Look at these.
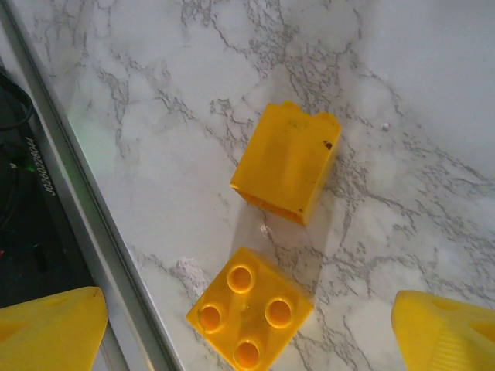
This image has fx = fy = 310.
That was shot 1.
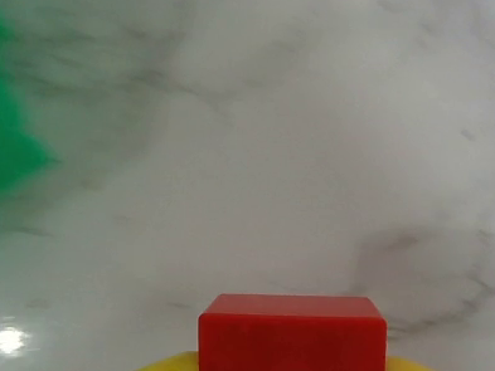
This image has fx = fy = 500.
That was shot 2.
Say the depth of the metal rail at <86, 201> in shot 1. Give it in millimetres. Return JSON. {"answer_mm": 171}
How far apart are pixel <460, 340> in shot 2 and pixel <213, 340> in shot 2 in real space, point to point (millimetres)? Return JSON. {"answer_mm": 95}
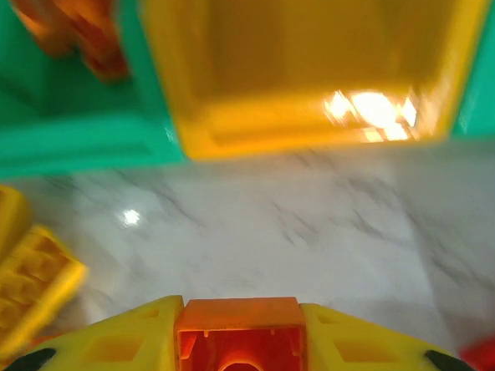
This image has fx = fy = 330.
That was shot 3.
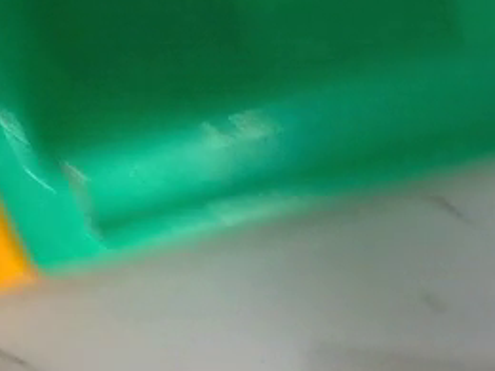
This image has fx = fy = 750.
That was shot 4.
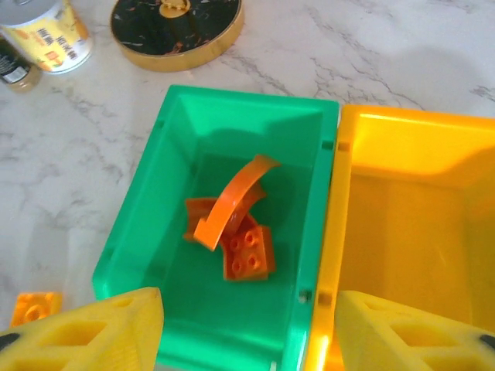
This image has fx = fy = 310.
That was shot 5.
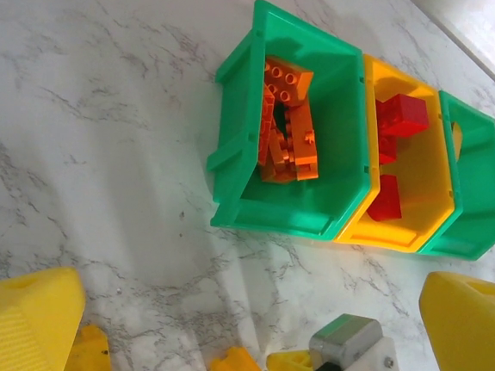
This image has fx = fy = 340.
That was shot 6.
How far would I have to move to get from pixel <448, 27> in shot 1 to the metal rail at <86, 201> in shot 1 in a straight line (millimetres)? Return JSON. {"answer_mm": 211}
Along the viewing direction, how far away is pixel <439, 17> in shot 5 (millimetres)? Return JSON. {"answer_mm": 318}
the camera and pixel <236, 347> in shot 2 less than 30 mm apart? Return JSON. {"answer": false}
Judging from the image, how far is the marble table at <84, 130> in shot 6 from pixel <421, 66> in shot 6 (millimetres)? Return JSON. {"answer_mm": 501}
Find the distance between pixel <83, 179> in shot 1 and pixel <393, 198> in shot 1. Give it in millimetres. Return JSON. {"answer_mm": 166}
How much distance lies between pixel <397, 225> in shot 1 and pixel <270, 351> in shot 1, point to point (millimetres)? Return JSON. {"answer_mm": 75}
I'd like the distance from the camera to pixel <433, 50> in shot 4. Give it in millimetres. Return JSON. {"answer_mm": 147}
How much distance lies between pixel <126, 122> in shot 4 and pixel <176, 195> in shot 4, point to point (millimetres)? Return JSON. {"answer_mm": 18}
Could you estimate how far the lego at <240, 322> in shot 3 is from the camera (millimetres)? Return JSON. {"answer_mm": 77}
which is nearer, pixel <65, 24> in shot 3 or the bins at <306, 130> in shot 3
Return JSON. {"answer": "bins at <306, 130> in shot 3"}
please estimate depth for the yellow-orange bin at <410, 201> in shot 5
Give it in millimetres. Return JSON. {"answer_mm": 241}
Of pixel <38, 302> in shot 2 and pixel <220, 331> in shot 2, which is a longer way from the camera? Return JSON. {"answer": "pixel <38, 302> in shot 2"}
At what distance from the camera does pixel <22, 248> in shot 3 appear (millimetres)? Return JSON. {"answer_mm": 173}
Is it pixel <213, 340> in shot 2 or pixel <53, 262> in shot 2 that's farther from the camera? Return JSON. {"answer": "pixel <53, 262> in shot 2"}
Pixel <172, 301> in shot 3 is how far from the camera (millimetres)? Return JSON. {"answer_mm": 87}
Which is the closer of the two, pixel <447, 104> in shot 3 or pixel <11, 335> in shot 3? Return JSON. {"answer": "pixel <447, 104> in shot 3"}
